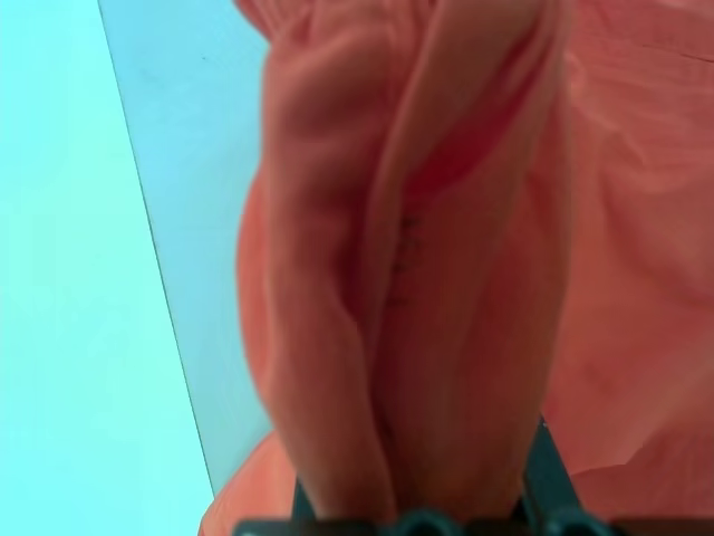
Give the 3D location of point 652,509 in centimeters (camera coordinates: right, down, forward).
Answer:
(8.9, 7.3, 13.1)

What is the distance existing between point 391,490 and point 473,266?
0.044 meters

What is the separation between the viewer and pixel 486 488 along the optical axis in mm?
74

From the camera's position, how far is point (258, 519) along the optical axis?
2.56 inches

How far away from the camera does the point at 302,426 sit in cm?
7.5

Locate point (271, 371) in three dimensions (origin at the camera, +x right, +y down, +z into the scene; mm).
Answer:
(-15, 19, 80)

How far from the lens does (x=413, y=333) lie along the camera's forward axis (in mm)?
83

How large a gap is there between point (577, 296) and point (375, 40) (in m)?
0.111

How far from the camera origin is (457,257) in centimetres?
8.7

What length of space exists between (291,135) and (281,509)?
0.140 m

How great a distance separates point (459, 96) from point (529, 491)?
7.4 centimetres

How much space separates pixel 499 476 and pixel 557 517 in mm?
12

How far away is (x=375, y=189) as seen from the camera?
86 mm

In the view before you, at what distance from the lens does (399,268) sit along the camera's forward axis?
86mm

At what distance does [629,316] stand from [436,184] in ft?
0.341

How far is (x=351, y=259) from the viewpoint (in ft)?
0.277

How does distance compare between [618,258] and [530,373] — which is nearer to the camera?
[530,373]

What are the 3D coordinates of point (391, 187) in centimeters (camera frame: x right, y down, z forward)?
(0.7, -1.6, 8.6)

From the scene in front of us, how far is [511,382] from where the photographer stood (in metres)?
0.082

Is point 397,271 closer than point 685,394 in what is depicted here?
Yes

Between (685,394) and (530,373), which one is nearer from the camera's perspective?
(530,373)
